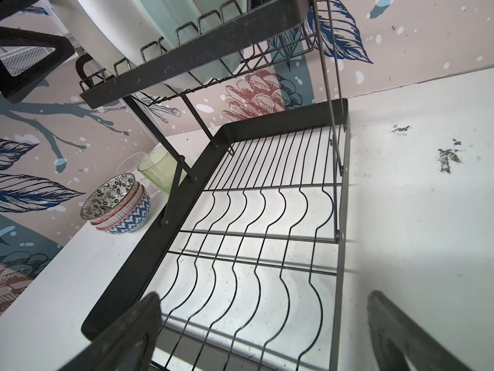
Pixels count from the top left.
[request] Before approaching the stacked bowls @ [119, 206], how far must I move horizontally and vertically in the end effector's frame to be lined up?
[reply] Left by 10.8 inches and down by 5.2 inches.
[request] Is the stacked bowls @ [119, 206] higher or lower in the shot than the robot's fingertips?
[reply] Higher.
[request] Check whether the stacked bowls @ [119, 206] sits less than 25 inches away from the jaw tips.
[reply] Yes.
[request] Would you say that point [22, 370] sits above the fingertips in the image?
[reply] No.
